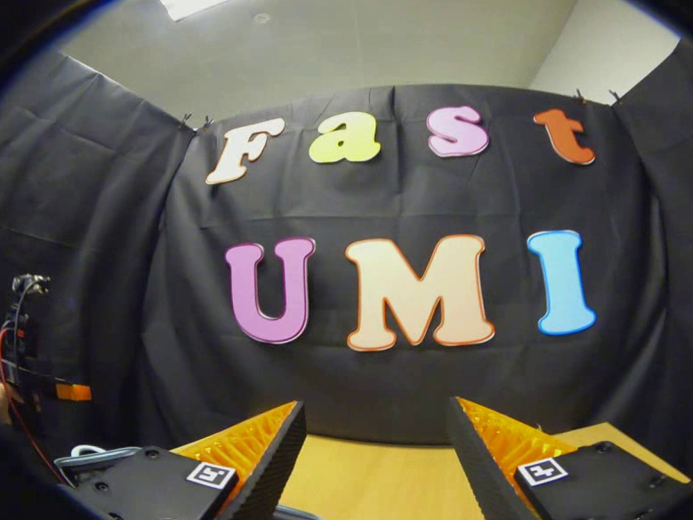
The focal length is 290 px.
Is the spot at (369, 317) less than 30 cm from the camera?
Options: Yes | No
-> No
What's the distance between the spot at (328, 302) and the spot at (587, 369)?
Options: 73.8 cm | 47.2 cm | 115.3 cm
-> 73.8 cm
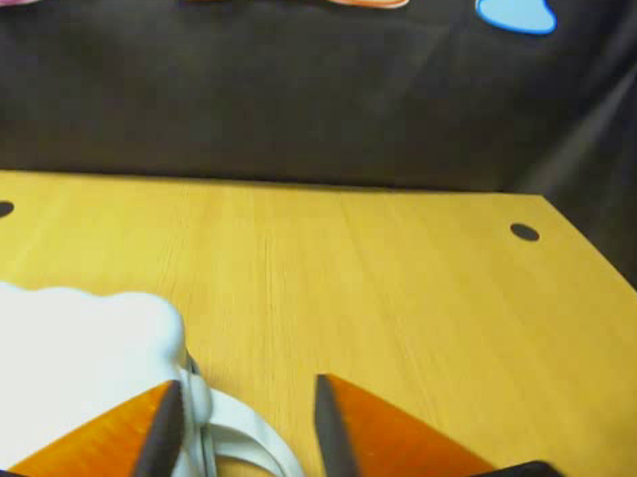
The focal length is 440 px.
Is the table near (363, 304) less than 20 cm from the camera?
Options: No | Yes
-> No
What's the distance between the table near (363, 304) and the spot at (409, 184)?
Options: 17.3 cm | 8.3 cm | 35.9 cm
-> 35.9 cm
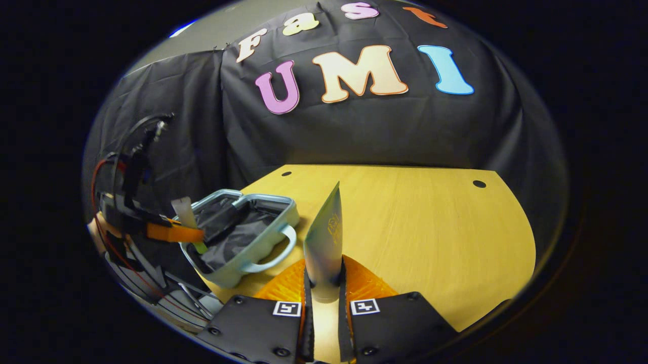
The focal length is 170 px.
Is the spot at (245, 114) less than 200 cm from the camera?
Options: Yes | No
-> Yes
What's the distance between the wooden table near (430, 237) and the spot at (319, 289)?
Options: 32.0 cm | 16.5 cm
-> 32.0 cm
